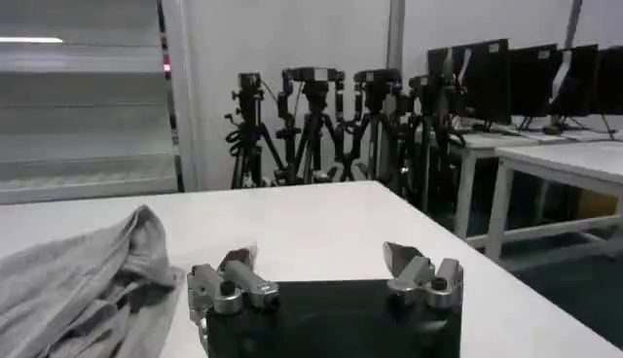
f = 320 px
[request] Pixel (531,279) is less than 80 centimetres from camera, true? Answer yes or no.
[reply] No.
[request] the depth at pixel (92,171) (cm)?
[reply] 111.9 centimetres.
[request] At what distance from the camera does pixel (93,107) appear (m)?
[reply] 1.251 metres.
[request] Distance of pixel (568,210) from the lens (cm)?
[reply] 185.1 centimetres.
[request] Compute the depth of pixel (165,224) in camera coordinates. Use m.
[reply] 0.537 metres.
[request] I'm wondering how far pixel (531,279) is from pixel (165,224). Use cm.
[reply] 156.7 centimetres.
